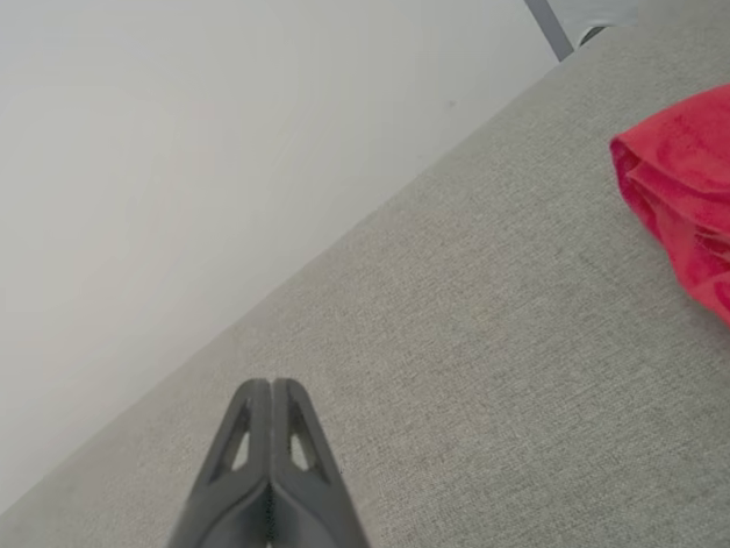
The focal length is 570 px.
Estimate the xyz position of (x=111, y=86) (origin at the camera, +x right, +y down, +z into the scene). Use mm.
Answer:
(-247, -184, 553)

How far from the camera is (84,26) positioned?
52.7 cm

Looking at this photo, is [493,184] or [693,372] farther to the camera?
[493,184]

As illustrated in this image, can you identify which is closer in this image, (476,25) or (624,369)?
(624,369)

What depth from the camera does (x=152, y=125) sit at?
22.66 inches

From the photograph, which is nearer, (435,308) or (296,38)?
(435,308)

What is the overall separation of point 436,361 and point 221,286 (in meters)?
0.45

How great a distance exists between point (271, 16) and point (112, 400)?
19.19 inches

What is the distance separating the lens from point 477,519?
0.645 feet

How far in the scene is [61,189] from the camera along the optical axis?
0.58 m

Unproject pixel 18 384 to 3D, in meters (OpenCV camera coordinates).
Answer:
(-0.441, 0.137, 0.668)

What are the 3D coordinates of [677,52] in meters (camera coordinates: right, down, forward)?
(0.154, -0.109, 0.328)

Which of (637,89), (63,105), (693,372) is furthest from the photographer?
(63,105)

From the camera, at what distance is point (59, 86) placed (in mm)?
543

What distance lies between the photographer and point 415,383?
0.26 m

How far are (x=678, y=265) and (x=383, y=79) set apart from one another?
44.1 centimetres

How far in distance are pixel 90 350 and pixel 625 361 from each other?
24.73 inches

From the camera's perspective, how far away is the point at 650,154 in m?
0.21

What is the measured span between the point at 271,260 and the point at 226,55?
217 millimetres

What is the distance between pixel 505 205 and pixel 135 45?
1.336 ft

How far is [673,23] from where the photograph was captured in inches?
14.05

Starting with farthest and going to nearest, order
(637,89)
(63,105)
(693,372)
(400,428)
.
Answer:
(63,105)
(637,89)
(400,428)
(693,372)

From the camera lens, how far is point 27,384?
2.199 ft
